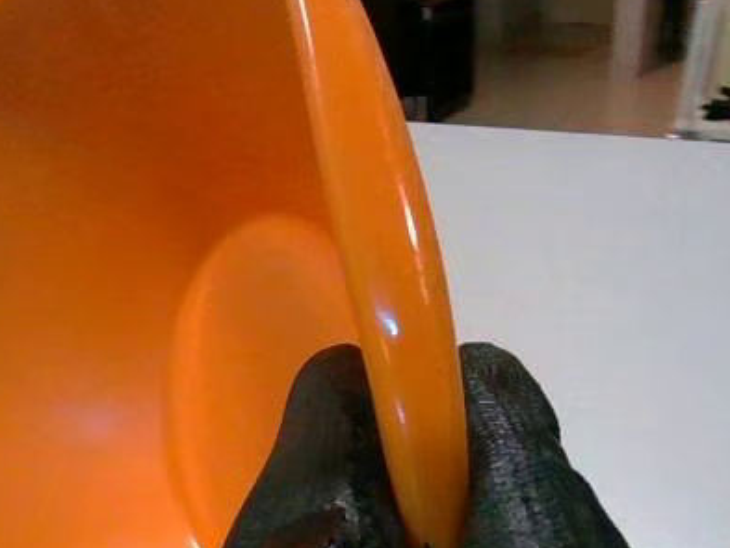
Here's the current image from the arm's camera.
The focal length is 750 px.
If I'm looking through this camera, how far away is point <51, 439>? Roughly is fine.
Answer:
about 19 cm
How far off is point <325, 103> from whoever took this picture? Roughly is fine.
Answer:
about 7 cm
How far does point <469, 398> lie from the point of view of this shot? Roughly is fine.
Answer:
about 7 cm
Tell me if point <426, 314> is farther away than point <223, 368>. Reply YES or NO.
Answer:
NO
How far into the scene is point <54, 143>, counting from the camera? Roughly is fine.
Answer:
about 18 cm
